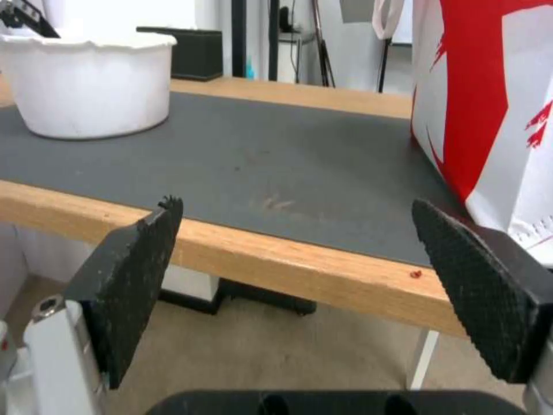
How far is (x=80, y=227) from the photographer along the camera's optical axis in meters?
0.256

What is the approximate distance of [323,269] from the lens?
0.701 feet

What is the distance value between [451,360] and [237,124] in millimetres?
1122

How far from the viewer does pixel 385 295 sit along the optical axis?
0.207 m

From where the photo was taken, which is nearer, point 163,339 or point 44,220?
point 44,220

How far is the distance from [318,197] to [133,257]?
0.728 ft

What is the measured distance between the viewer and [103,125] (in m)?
0.364

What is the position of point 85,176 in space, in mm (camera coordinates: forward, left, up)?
(301, 207, 24)

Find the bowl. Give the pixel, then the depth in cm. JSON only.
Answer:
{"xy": [86, 86], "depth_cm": 33.6}

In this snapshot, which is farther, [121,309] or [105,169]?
[105,169]

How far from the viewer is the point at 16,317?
47.57 inches

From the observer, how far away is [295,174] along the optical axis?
32.8cm

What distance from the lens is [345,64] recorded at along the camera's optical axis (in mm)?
2866

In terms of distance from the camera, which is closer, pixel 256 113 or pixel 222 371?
pixel 256 113

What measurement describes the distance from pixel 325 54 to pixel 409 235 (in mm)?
2701

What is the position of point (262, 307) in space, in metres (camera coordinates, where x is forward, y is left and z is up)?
(1.257, 0.065, -0.341)

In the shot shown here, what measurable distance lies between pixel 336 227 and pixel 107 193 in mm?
222

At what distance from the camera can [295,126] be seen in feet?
1.552

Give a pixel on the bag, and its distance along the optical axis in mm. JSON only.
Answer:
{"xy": [484, 103], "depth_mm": 222}
